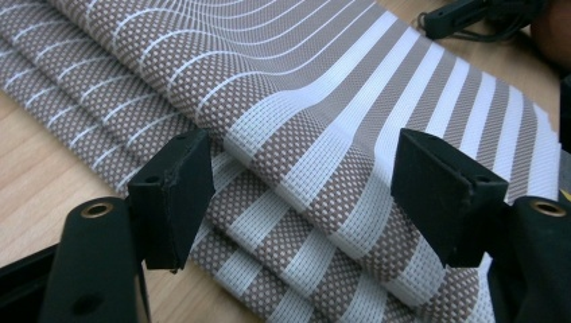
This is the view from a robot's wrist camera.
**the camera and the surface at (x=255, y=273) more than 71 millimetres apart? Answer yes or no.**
yes

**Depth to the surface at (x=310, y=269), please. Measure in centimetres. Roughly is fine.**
10 centimetres

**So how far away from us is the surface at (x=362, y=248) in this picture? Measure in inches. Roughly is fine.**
4 inches

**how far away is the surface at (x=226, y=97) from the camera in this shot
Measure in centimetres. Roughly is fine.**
10 centimetres

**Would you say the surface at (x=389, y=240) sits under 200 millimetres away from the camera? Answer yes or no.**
yes

